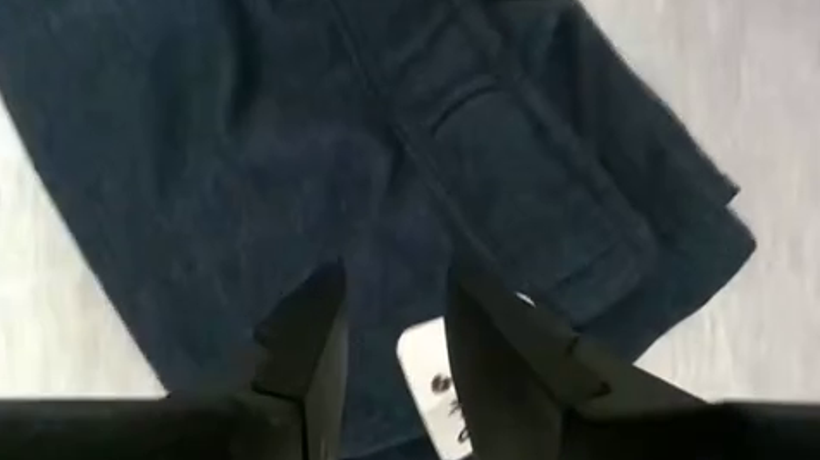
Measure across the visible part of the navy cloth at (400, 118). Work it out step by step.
Physical span ≈ 19.5 cm
Edges: (99, 277), (590, 19)
Span in the image = √((590 − 99)² + (277 − 19)²) = 555 px
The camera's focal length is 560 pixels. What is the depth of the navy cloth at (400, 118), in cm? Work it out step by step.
Distance = focal length × physical span / span in the image = 560 × 19.5 / 555 = 19.7 cm
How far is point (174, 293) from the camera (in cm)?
18.7
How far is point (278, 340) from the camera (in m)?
0.072
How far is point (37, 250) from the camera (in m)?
0.194
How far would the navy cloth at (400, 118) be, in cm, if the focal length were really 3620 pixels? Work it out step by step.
Distance = focal length × physical span / span in the image = 3620 × 19.5 / 555 = 127.2 cm
